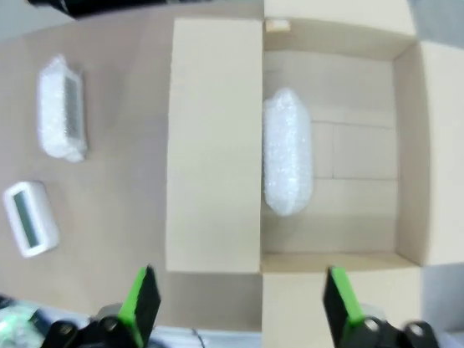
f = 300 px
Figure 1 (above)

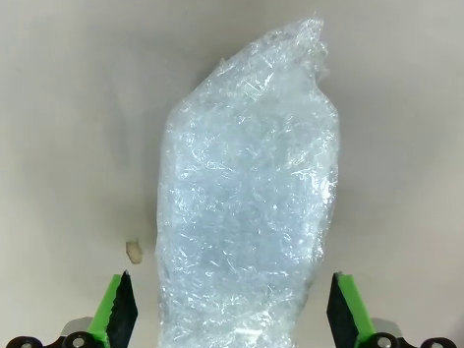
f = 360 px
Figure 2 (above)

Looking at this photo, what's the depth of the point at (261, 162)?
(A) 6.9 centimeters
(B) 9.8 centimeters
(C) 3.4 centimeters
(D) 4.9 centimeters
(B) 9.8 centimeters
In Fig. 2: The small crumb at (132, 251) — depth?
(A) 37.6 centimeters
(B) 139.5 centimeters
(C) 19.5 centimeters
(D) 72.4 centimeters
(C) 19.5 centimeters
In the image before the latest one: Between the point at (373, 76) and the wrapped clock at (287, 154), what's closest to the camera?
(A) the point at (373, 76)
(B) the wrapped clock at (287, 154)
(B) the wrapped clock at (287, 154)
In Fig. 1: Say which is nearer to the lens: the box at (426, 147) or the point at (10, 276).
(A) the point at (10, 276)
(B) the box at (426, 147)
(B) the box at (426, 147)
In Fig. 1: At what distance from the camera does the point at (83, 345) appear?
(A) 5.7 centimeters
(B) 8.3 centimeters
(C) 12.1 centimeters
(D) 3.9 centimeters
(B) 8.3 centimeters
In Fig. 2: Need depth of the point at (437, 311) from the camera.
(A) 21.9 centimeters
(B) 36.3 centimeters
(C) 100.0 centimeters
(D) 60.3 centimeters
(A) 21.9 centimeters
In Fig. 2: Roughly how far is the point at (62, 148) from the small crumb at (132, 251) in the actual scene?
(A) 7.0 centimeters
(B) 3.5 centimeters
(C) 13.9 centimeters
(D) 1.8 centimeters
(A) 7.0 centimeters
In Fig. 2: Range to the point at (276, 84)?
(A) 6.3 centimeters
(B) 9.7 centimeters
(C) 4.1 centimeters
(B) 9.7 centimeters
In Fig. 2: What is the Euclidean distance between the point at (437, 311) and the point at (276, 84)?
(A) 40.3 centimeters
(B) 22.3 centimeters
(B) 22.3 centimeters
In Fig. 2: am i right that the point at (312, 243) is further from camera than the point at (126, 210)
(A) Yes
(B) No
(B) No
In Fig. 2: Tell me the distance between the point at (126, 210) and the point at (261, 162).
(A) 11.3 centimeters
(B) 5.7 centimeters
(A) 11.3 centimeters
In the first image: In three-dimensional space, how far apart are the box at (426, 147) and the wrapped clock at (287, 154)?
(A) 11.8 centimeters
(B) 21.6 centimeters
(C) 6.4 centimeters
(B) 21.6 centimeters
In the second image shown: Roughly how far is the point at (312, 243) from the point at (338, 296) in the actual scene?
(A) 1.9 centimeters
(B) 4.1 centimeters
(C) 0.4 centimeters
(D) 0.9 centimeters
(B) 4.1 centimeters
